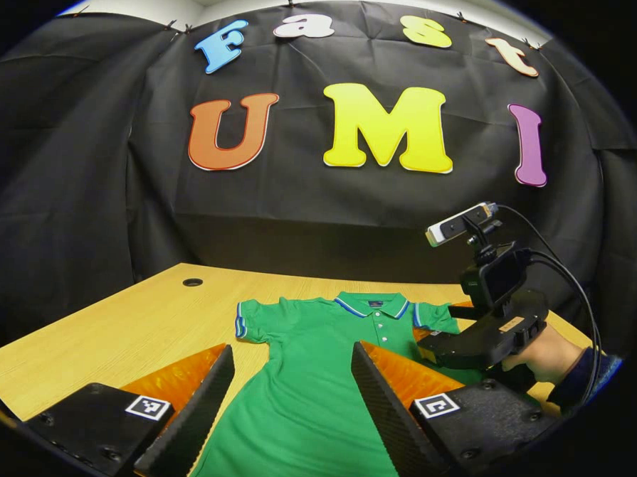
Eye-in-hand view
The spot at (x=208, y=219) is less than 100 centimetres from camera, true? Yes.
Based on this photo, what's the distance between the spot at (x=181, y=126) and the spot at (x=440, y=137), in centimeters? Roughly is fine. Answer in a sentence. The segment joining the spot at (x=181, y=126) and the spot at (x=440, y=137) has a length of 71 centimetres.
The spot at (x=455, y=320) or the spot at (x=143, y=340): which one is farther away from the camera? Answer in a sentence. In this photo, of the spot at (x=455, y=320) and the spot at (x=143, y=340), the more distant one is the spot at (x=455, y=320).
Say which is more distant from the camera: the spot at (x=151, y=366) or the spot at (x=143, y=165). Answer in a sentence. Of the spot at (x=151, y=366) and the spot at (x=143, y=165), the more distant from the viewpoint is the spot at (x=143, y=165).
